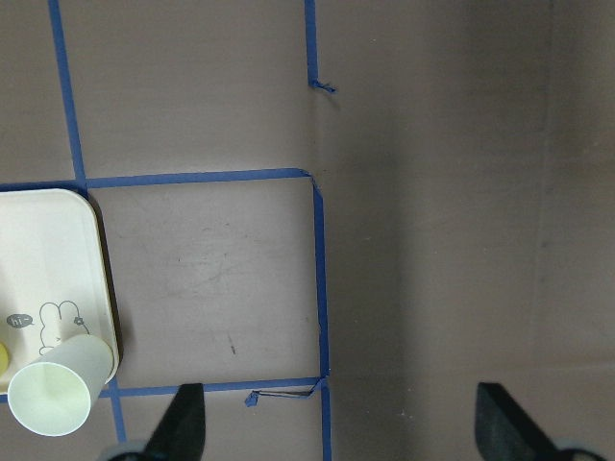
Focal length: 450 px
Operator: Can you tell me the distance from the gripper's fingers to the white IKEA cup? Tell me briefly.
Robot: 0.425 m from the fingertips.
